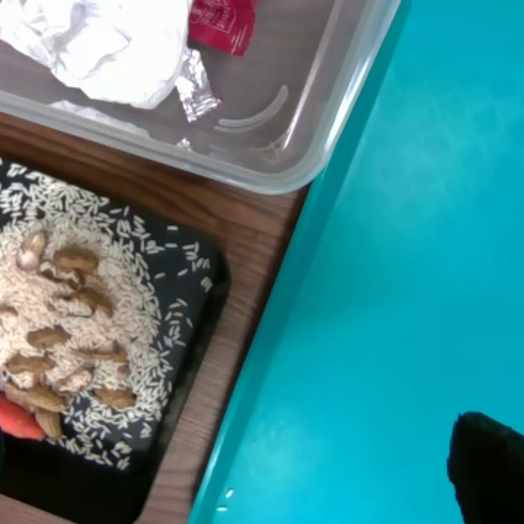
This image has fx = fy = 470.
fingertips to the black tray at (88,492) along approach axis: 13.0 centimeters.
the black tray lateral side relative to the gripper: Left.
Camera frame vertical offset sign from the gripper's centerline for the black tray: Down.
